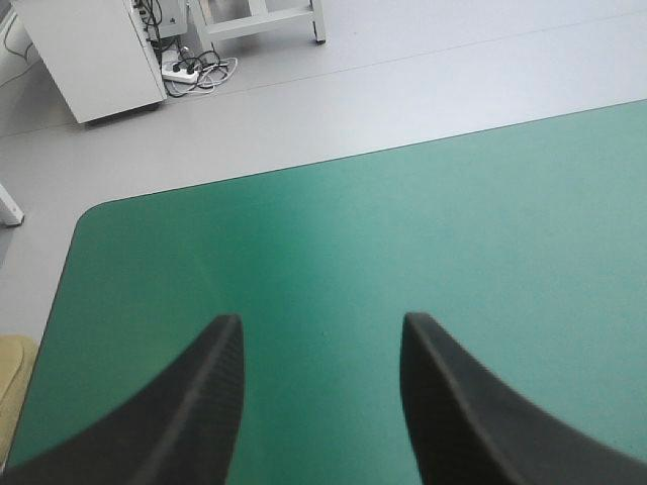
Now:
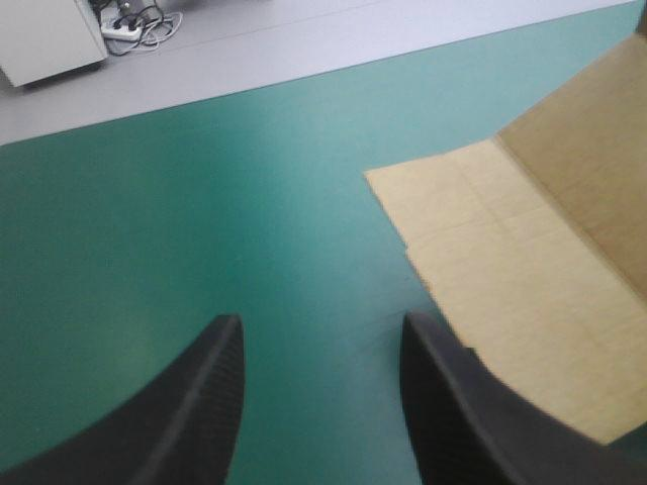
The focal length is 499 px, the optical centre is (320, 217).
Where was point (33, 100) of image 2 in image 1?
[95, 136]
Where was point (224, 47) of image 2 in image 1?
[277, 93]
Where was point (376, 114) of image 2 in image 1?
[460, 190]
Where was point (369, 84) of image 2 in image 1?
[450, 159]
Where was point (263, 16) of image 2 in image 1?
[314, 64]
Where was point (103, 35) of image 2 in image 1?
[163, 77]
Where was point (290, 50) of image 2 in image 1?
[340, 97]
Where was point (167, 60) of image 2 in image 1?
[221, 102]
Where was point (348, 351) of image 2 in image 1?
hidden
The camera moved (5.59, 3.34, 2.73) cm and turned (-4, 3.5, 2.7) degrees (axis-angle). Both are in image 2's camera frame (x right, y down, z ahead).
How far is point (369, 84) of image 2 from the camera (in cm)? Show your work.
In image 1: (450, 159)
Lens distortion: small
With the camera's turn undone = (450, 159) rotated by (4, -3.5, -2.7) degrees = (415, 119)
Shift in x = 415 - 369 = 46 px
Pixels from centre = 415 - 320 = 95 px
Depth = (focal length × move right - pixels from centre × move ahead) / shift = (499 × 5.59 - 95 × 2.73) / 46 = (2789.41 - 259.35) / 46 = 2530.06 / 46 = 55.0 cm
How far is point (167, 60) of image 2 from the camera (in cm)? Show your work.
In image 1: (221, 102)
Lens distortion: small
With the camera's turn undone = (221, 102) rotated by (4, -3.5, -2.7) degrees = (180, 68)
Shift in x = 180 - 167 = 13 px
Pixels from centre = 180 - 320 = -140 px
Depth = (focal length × move right - pixels from centre × move ahead) / shift = (499 × 5.59 - (-140) × 2.73) / 13 = (2789.41 - (-382.2)) / 13 = 3171.61 / 13 = 244.0 cm
